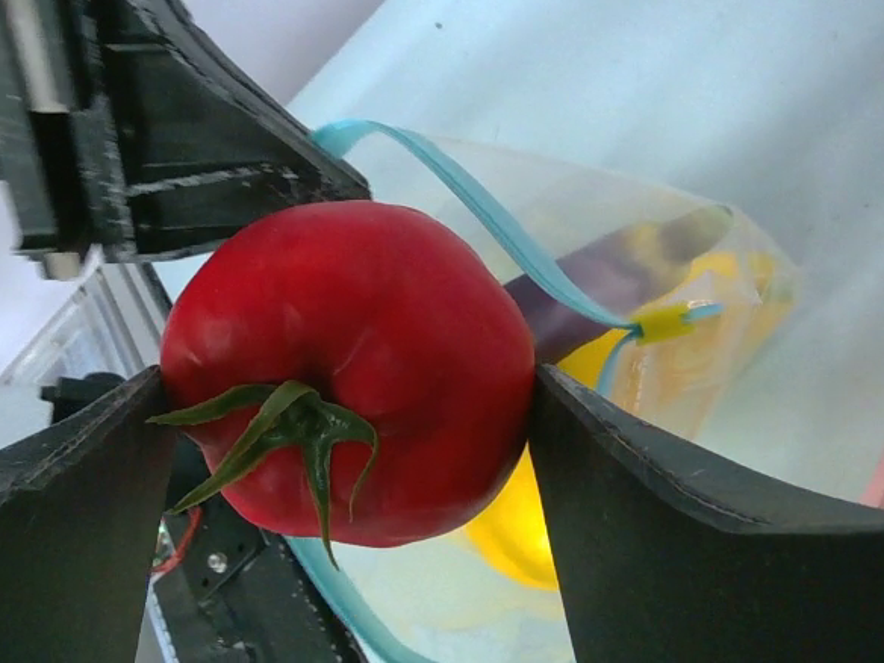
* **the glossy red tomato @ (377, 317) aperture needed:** 7.5cm
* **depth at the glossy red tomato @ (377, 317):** 11.9cm
